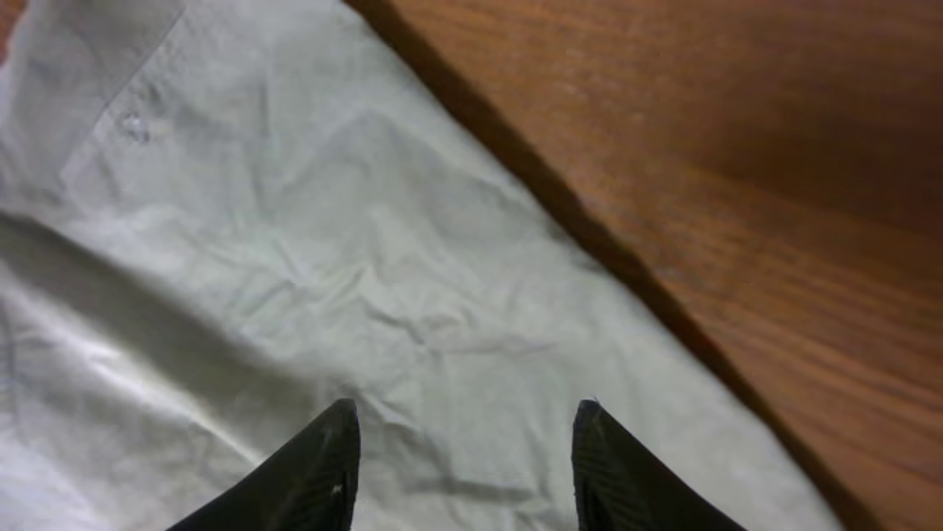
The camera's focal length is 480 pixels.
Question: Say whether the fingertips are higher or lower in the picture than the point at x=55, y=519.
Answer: higher

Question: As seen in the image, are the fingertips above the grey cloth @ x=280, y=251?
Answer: no

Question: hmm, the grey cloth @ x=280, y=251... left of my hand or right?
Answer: left

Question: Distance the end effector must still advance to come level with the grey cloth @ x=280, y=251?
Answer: 13.6 centimeters

